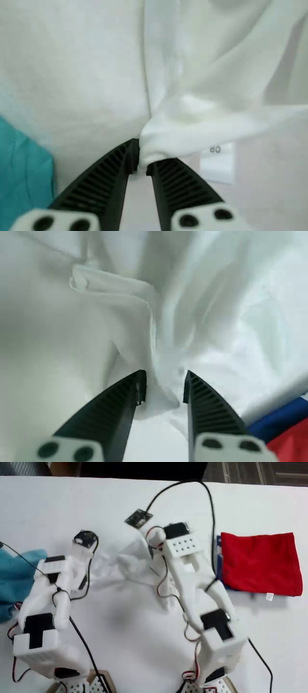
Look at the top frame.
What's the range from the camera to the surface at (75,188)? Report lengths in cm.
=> 8.9 centimeters
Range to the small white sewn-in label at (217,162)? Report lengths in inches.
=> 4.8 inches
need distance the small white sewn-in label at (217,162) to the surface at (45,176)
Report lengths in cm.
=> 9.9 centimeters
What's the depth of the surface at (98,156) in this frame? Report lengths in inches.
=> 5.0 inches
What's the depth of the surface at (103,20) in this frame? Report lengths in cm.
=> 10.6 centimeters
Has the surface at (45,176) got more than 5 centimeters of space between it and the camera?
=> yes
